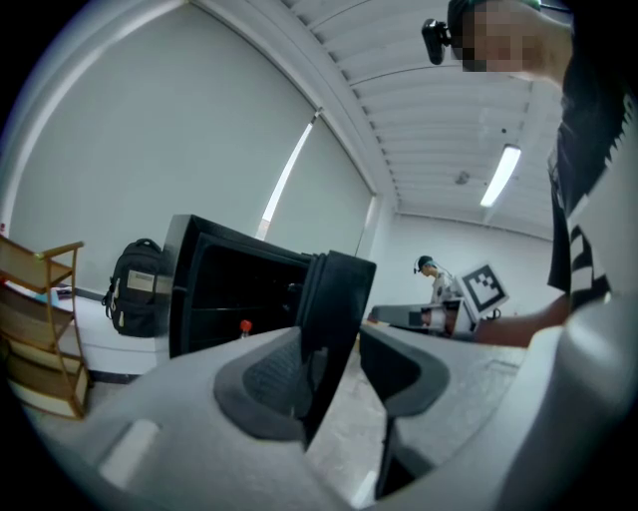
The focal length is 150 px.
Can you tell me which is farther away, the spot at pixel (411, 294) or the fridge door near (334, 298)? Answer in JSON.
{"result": "spot at pixel (411, 294)"}
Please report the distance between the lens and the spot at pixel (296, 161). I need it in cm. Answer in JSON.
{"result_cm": 116.2}
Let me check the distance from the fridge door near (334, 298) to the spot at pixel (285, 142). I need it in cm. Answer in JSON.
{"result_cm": 138.8}
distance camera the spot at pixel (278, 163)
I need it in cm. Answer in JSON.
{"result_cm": 106.4}
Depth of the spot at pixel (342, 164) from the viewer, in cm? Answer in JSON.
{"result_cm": 163.3}
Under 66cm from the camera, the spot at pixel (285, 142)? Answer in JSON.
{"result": false}
